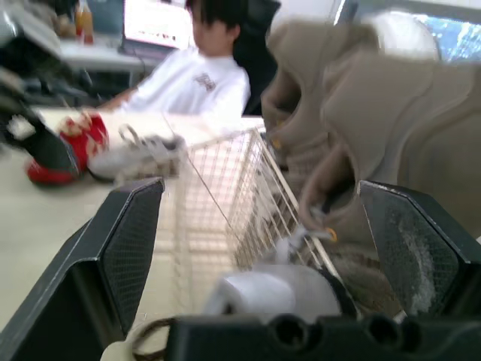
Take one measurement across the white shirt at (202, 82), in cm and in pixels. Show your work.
True size ~ 33.6 cm
Edges: (147, 79), (249, 85)
Apparent size = sqrt((249 - 147)**2 + (85 - 79)**2) = 102 px
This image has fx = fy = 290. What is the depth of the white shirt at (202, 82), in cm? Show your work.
Depth = focal length * true size / apparent size = 290 * 33.6 / 102 = 95.5 cm
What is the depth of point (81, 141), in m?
0.476
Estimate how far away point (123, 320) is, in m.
0.068
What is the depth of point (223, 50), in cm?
93.1
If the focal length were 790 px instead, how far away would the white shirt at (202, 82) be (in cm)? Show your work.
Depth = focal length * true size / apparent size = 790 * 33.6 / 102 = 260.2 cm
